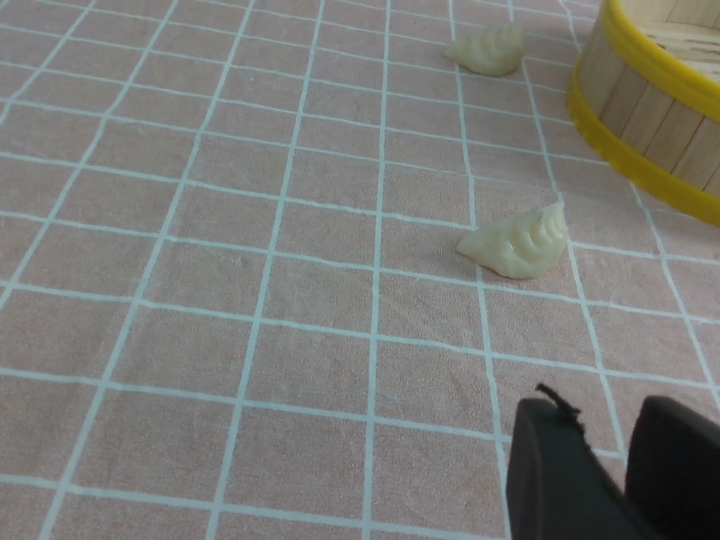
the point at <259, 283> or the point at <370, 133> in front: the point at <259, 283>
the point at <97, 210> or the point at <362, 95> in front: the point at <97, 210>
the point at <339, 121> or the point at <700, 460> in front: the point at <700, 460>
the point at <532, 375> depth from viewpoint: 276 millimeters
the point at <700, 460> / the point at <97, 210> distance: 269 millimeters
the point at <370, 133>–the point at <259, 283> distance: 137 millimeters
